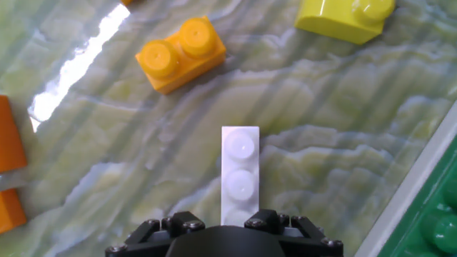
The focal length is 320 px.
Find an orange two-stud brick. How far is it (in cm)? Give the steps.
Pixel: (13, 218)
Endpoints: (13, 188), (13, 228)
Apparent size = 228 - 188 = 40 px
True size: about 3.3 cm
Depth = focal length * true size / apparent size = 320 * 3.3 / 40 = 26.4 cm
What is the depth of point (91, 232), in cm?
27.9
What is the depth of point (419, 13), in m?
0.290
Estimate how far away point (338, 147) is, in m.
0.286
